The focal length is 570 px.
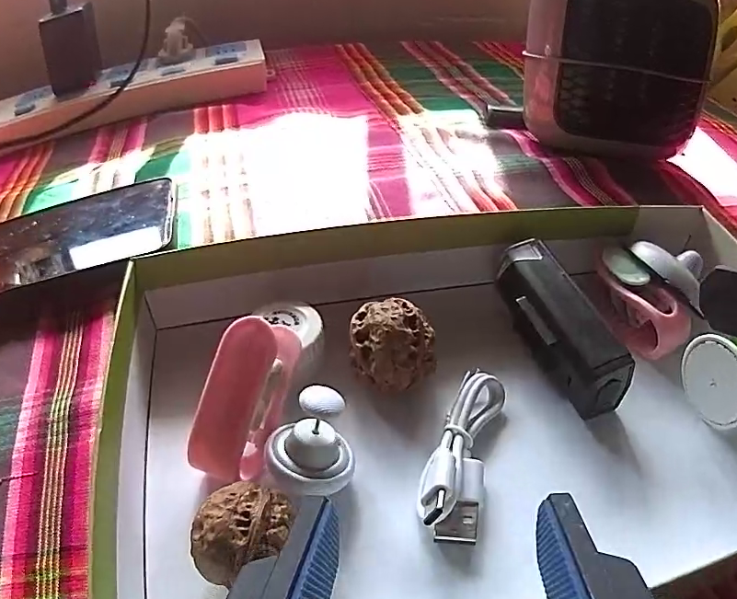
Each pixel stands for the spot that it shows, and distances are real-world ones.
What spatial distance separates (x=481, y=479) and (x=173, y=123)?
0.327 m

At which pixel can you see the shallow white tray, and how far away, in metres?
[142,478], 0.161 metres

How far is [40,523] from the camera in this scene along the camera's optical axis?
0.501 feet

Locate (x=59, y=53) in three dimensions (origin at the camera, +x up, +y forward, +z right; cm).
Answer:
(19.5, 36.4, -24.3)

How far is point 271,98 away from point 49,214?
0.195 metres

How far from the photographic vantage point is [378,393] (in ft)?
0.618

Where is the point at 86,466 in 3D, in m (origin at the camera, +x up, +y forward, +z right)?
(-0.053, 0.169, -0.097)

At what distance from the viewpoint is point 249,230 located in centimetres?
26.3

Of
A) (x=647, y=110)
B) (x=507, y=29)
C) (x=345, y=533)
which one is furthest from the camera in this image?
(x=507, y=29)

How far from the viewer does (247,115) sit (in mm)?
375

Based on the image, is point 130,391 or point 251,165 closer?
point 130,391

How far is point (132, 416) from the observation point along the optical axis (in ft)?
0.541

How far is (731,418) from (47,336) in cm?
26.6

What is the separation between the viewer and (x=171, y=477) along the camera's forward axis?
0.536ft

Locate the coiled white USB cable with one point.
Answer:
(464,460)

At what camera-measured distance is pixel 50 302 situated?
228 mm

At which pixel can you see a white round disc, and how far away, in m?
(296, 320), 0.189 m

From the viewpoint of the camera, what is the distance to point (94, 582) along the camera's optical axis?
10.4 centimetres

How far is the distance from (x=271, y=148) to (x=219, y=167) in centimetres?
3.5

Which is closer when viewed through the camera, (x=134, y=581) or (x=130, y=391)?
(x=134, y=581)
